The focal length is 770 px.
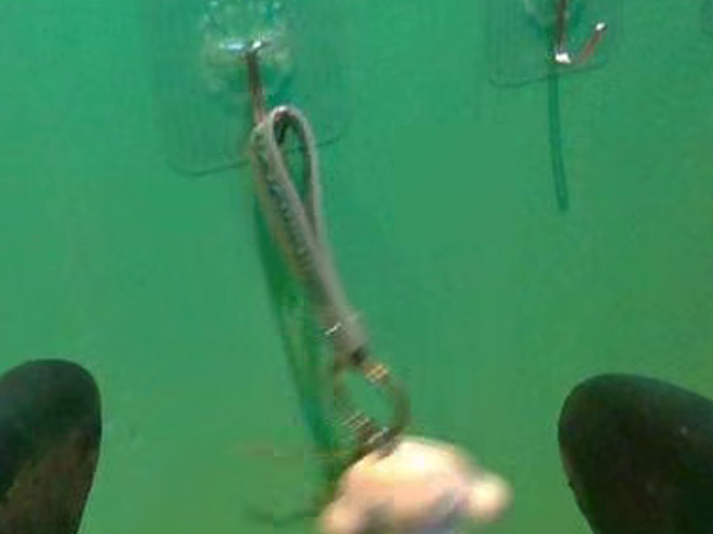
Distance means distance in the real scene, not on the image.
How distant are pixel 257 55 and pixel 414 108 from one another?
0.047 m

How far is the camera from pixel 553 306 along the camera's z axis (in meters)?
0.260

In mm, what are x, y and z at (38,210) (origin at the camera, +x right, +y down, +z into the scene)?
(-72, -13, 169)

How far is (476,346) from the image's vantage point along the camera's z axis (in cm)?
24.8

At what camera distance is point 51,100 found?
0.165 m

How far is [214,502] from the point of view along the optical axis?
0.708ft

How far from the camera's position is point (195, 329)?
19.6cm

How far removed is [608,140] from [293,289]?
11.2 centimetres

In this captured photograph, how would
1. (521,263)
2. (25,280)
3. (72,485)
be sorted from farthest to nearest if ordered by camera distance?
(521,263) → (25,280) → (72,485)

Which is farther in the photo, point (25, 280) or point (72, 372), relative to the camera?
point (25, 280)

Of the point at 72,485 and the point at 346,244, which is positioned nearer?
the point at 72,485

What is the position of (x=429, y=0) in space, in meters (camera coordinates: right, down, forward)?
(0.018, -0.067, 0.203)

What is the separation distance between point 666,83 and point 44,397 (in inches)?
8.92

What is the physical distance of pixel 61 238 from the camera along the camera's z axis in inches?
6.83

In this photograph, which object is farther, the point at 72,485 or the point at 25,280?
the point at 25,280

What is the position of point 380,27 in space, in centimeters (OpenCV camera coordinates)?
(0.5, -5.9, 19.8)

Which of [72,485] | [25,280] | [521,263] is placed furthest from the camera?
[521,263]

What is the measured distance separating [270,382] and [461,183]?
0.078 meters

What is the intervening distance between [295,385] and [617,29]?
0.139 m

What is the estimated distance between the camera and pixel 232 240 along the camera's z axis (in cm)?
19.4

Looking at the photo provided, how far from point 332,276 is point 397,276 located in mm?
28

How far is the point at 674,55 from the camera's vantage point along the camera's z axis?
0.252 metres

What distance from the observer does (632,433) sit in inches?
3.44
